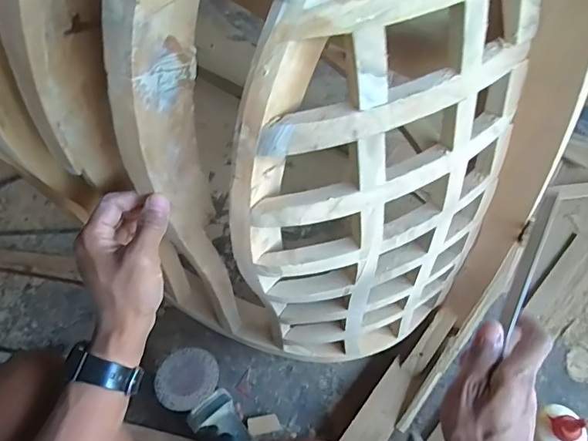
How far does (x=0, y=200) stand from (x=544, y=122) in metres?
1.002

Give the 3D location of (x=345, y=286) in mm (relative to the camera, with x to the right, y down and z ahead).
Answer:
(55, 71, 498)

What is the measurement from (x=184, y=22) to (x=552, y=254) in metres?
0.860

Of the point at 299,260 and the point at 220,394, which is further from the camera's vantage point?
the point at 220,394

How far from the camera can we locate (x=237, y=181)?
359 mm

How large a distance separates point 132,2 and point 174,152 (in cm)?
12.4

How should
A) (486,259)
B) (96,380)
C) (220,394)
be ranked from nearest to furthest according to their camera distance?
(96,380), (486,259), (220,394)

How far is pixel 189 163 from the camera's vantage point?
1.338 ft

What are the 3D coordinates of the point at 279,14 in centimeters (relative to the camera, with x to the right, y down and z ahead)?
(-0.9, -13.2, 29.5)

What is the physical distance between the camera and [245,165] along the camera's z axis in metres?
0.350

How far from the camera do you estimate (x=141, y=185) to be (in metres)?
0.391

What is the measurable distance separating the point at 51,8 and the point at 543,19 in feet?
1.213

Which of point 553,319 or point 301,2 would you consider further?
point 553,319

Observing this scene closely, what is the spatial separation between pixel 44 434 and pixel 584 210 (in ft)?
3.415

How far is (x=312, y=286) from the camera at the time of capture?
50.2cm

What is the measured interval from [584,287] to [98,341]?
0.883m

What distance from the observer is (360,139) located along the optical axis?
0.347 m

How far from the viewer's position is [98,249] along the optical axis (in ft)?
1.248

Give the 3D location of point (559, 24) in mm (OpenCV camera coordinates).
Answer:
(207, -153, 359)

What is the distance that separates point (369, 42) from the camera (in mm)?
306

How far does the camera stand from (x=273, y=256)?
435mm

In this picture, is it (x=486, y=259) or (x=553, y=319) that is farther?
(x=553, y=319)

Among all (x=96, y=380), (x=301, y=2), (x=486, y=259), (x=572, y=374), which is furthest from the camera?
(x=572, y=374)
